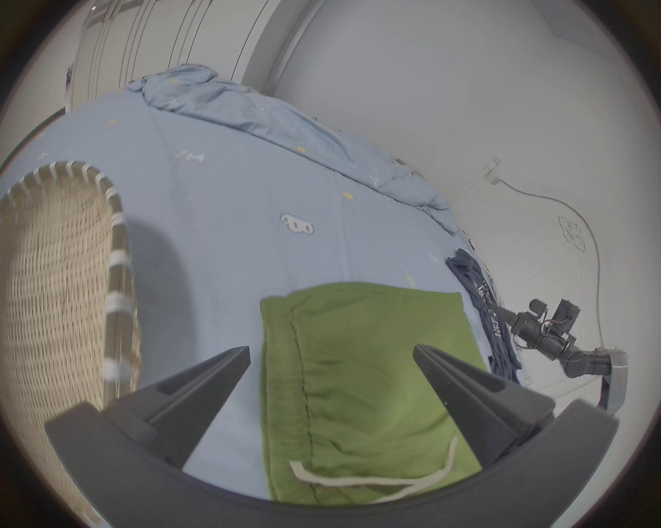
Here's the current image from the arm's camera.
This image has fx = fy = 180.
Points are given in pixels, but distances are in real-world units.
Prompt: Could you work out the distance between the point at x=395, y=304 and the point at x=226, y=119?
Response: approx. 53.9 cm

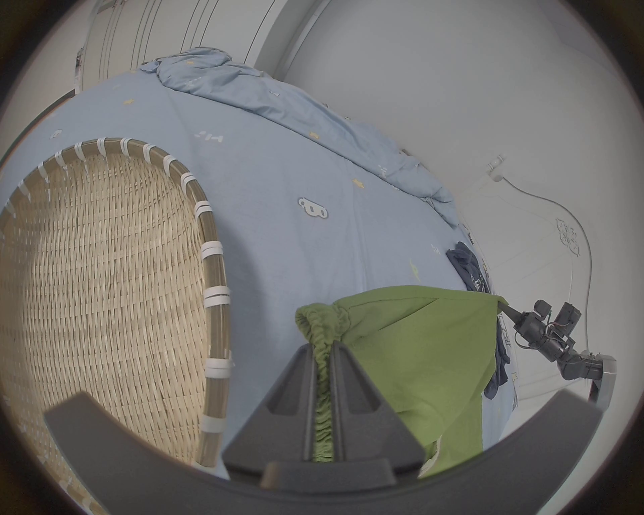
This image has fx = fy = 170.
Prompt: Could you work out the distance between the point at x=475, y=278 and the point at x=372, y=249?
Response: approx. 63.4 cm

